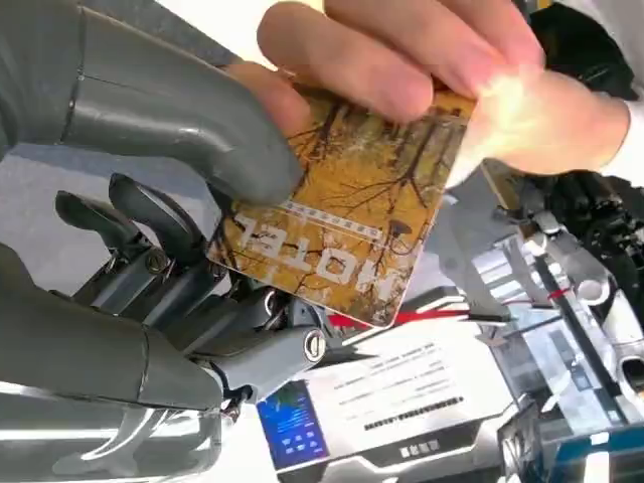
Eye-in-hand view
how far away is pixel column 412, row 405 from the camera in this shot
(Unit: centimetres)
Maybe 730.2 cm.
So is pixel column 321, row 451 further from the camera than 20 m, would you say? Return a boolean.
False
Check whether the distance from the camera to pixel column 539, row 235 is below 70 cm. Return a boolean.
False
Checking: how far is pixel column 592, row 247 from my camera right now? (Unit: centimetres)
Roughly 162.8 cm.
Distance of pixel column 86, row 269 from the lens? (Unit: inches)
Its depth is about 93.7 in.
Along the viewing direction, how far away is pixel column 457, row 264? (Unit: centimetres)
It's about 325.2 cm away.
